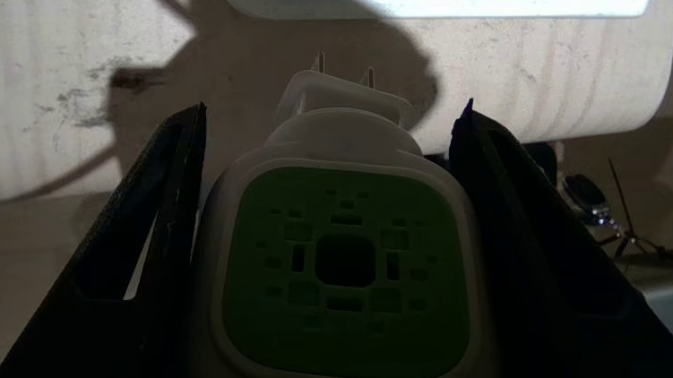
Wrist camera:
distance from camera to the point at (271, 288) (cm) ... 8
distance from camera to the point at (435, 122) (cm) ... 28
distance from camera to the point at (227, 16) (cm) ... 25
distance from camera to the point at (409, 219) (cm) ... 9
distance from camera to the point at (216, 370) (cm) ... 8
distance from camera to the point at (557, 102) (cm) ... 29
